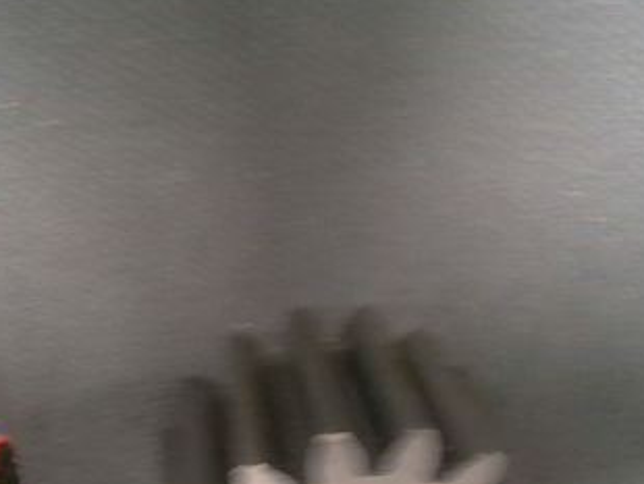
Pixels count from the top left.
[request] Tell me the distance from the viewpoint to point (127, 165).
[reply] ~8.8cm
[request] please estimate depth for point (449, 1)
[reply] ~8.7cm
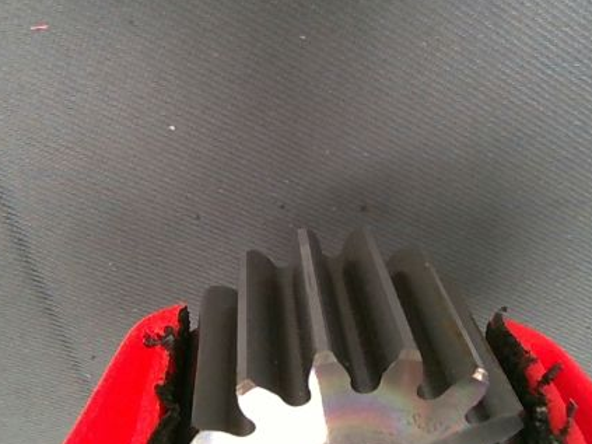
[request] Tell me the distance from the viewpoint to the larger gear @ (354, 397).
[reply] ~6.9cm
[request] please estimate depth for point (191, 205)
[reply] ~11.3cm
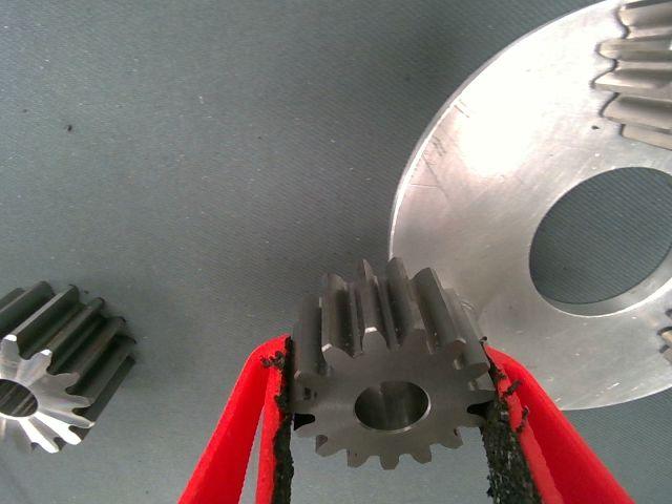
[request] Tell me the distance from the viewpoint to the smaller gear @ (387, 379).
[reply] ~7.8cm
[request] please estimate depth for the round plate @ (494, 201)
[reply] ~12.2cm
